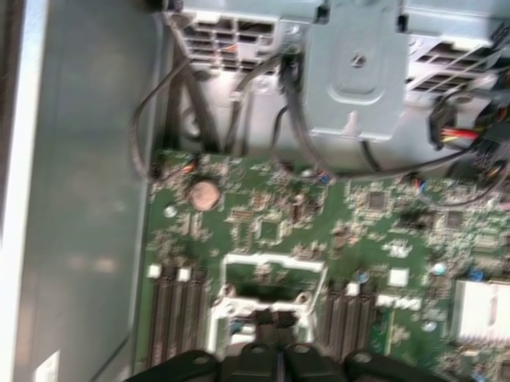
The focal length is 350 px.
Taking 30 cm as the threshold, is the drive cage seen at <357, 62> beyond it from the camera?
No.
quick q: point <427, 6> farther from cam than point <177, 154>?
No.
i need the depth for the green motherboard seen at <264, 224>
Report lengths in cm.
25.0
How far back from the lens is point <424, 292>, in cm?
25.0
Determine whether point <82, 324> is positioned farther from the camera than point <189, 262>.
No.
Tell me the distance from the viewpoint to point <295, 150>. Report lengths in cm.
26.3
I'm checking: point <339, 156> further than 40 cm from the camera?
No.
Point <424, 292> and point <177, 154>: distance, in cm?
20.6
